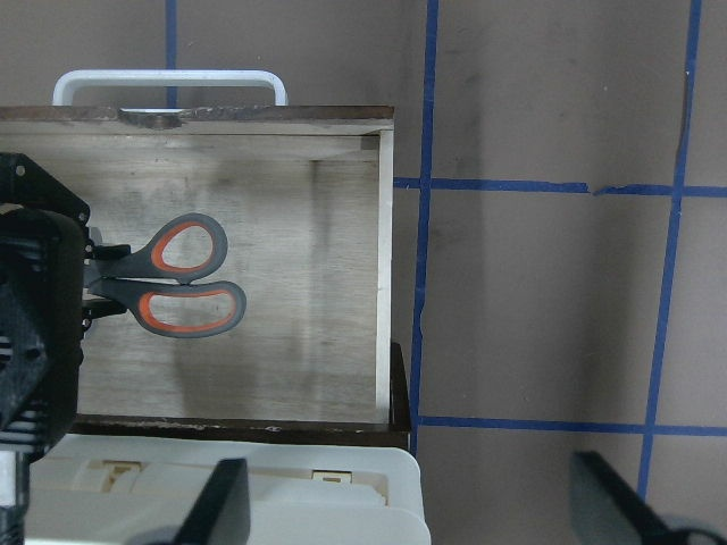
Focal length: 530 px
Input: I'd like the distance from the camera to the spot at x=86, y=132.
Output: Roughly 0.354 metres.
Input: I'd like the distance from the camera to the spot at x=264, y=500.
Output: Roughly 0.265 metres.
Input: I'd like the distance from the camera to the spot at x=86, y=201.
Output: Roughly 0.404 metres.
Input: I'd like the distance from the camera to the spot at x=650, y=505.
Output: Roughly 0.541 metres.
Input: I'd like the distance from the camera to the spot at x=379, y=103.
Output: Roughly 0.488 metres.
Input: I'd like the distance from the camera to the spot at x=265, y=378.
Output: Roughly 0.402 metres.
